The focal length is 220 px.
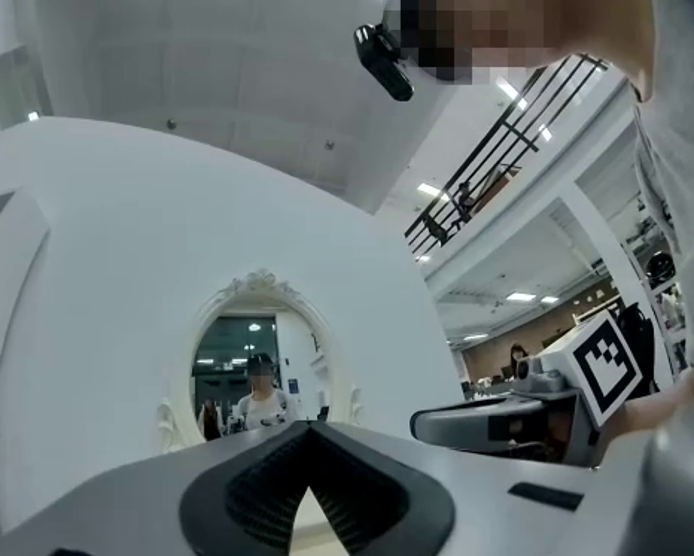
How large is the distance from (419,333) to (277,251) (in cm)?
72.8

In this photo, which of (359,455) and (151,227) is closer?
(359,455)

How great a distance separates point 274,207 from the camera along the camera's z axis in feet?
3.391

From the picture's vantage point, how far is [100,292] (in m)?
0.478

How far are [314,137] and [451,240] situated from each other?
2.992 metres

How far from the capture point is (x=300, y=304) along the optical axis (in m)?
0.774

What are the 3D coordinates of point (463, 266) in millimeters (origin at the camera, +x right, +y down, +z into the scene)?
(1589, -185, 2999)

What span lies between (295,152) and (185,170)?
360.7 centimetres

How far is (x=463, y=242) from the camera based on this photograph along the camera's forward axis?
2.915 m

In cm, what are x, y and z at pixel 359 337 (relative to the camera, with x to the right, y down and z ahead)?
(5.1, 22.2, 82.9)

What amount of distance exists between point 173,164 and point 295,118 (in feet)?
11.310

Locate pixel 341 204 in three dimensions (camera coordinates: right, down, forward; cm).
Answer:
(-2.4, -42.9, 131.4)

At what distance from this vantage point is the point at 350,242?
1140 millimetres

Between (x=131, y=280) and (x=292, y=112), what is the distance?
413.2 centimetres

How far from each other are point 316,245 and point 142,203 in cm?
81.5

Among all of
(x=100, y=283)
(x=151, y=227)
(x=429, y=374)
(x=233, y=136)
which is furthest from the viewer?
(x=233, y=136)

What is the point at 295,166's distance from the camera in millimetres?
4227

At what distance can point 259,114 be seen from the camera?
3341 millimetres

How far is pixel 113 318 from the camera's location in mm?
467

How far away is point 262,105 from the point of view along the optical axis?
3.238 metres

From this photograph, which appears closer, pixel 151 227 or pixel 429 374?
pixel 151 227

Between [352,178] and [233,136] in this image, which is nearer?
[233,136]

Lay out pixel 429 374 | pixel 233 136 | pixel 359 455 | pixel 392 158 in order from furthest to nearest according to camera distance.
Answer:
pixel 392 158
pixel 233 136
pixel 429 374
pixel 359 455
